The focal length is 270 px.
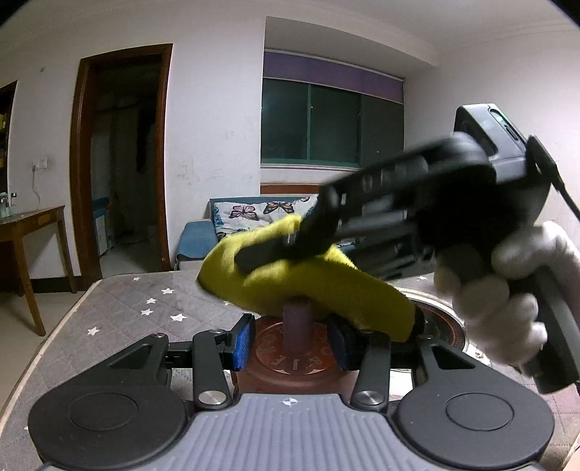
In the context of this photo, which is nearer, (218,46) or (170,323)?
(170,323)

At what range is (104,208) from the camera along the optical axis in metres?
2.816

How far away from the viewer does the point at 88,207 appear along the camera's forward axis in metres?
1.920

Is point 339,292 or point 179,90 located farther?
point 179,90

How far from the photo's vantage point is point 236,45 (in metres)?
1.741

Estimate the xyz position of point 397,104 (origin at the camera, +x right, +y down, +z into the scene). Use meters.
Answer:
(1.418, -2.047, 3.033)

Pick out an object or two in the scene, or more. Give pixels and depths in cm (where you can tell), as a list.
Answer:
- round black induction hob (440, 326): 42.5 cm
- purple knob (297, 326): 14.1 cm
- grey star-patterned table cover (120, 312): 43.4 cm
- blue sofa (196, 239): 151.6 cm
- round pink container (290, 366)
- wooden side table (33, 225)

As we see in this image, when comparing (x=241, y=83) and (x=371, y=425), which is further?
(x=241, y=83)

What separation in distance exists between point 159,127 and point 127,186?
7.008ft

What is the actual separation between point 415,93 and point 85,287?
4.333m

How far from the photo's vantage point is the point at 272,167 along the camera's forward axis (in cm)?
265.6

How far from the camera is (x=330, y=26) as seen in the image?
74.32 inches

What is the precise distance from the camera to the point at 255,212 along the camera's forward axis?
199.0cm

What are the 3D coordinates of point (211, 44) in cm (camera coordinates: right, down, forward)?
(-68.8, -179.8, 167.8)

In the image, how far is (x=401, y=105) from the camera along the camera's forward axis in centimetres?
305.1

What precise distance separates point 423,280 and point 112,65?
293.1 centimetres

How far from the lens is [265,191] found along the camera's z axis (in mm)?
2343

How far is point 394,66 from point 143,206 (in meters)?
3.972
